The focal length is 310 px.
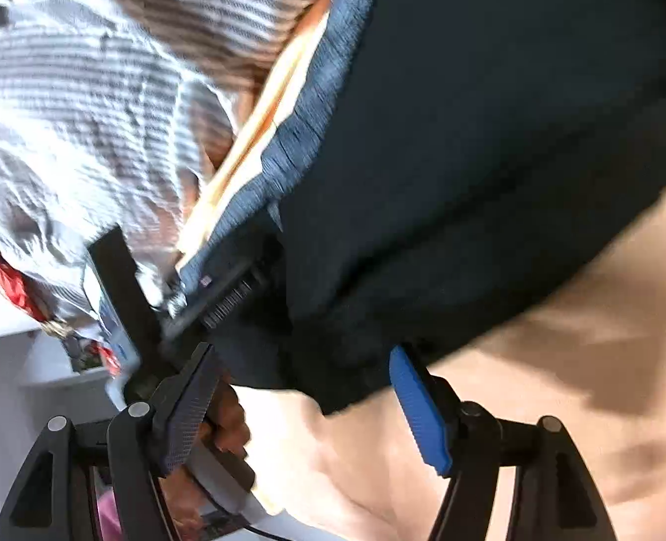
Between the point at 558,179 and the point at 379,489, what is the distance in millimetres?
211

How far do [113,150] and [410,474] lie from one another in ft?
1.203

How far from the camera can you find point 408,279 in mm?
129

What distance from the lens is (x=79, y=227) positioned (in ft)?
1.110

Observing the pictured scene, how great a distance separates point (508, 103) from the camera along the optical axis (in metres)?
0.081

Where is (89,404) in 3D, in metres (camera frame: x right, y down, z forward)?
(-2.615, 1.496, 2.306)

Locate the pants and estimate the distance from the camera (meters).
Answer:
(483, 130), 0.091 meters

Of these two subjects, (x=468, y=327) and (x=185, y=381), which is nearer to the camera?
(x=185, y=381)

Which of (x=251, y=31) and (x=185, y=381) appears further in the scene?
(x=251, y=31)

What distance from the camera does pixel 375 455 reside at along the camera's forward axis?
175 mm

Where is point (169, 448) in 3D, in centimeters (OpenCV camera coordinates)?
(-4.1, 4.6, 6.1)

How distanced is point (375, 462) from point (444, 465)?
143 mm

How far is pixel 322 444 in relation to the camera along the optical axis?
226mm

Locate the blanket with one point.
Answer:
(62, 106)

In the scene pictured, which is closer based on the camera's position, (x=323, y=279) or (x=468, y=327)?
(x=468, y=327)

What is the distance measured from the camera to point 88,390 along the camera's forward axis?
241.5 cm

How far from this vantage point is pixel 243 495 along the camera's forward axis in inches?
5.47

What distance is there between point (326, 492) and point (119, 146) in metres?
0.387

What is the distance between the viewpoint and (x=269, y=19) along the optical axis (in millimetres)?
153
